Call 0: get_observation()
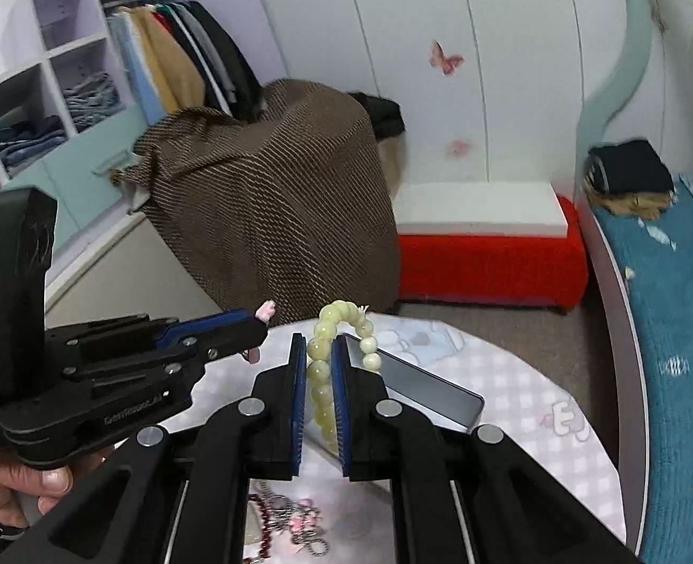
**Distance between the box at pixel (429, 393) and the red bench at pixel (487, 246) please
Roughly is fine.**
approximately 35 inches

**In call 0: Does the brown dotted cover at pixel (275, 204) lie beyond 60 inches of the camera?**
no

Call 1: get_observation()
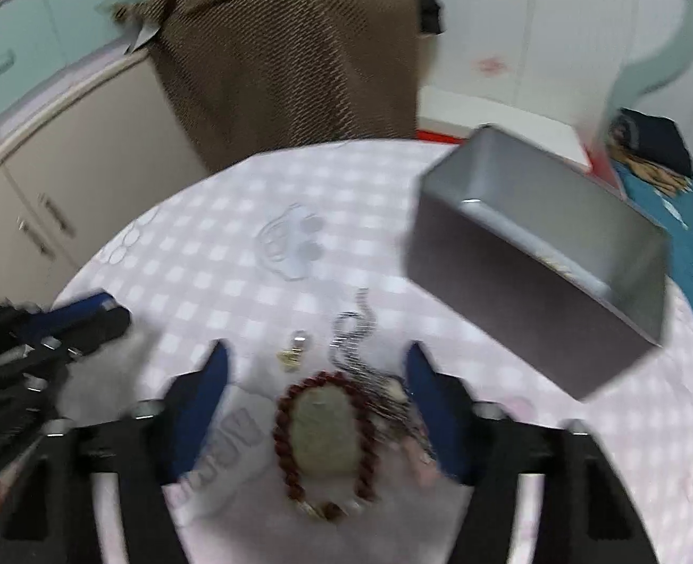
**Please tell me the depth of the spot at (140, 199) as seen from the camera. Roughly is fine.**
approximately 27 inches

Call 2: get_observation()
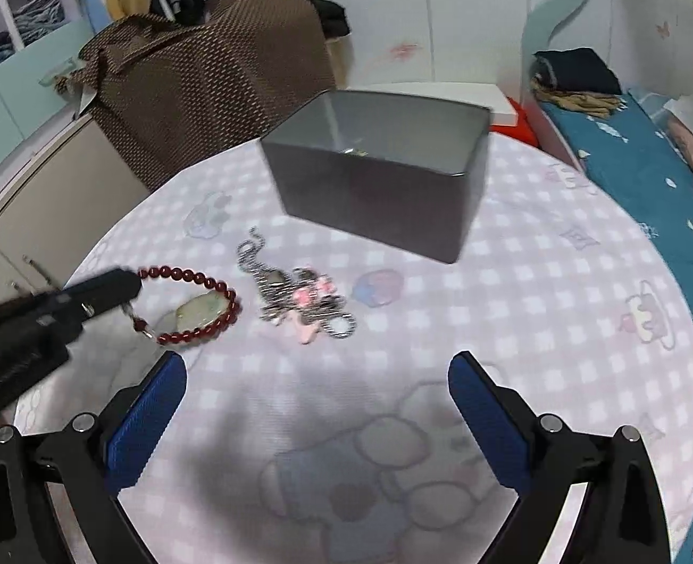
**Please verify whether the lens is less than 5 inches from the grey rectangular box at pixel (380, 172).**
no

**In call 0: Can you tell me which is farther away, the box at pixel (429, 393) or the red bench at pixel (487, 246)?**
the red bench

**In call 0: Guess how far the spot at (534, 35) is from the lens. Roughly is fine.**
approximately 29 inches

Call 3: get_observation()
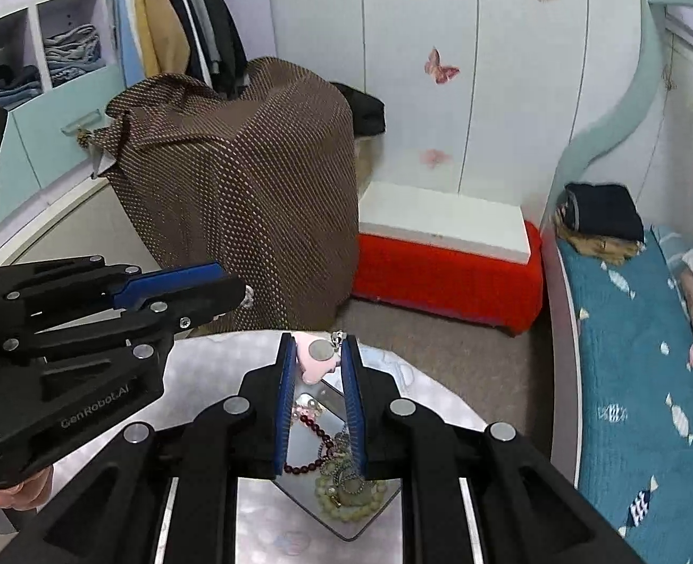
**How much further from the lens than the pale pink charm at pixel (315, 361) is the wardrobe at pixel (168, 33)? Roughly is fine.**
approximately 21 inches

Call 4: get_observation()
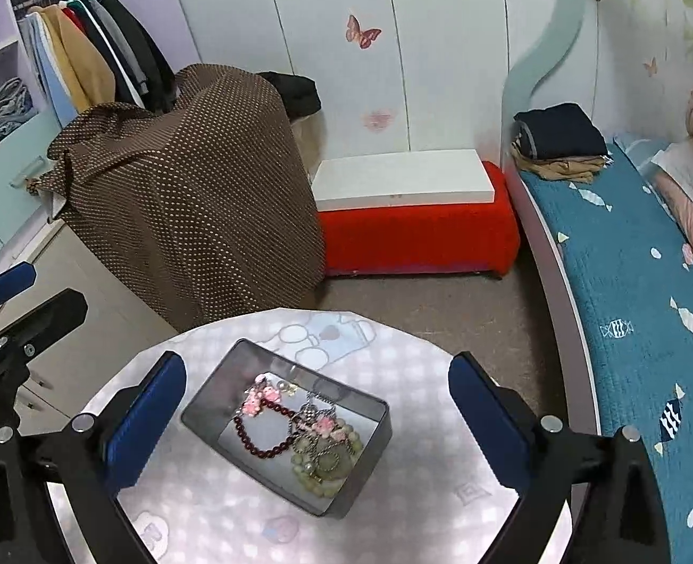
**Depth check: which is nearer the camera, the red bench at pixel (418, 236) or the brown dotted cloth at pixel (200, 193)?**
the brown dotted cloth

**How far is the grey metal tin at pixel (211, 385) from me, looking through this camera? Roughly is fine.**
approximately 10 inches

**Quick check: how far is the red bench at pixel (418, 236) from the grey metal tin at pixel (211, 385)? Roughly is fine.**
approximately 37 inches

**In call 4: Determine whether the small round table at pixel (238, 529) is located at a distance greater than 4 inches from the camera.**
yes

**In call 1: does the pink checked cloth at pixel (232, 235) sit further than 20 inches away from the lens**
no

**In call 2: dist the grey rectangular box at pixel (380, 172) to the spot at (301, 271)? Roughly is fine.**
approximately 3 inches

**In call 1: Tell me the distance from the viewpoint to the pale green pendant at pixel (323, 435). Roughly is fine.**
approximately 6 inches

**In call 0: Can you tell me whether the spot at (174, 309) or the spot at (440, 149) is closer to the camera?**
the spot at (174, 309)

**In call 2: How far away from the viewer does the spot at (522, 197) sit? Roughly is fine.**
approximately 9 inches

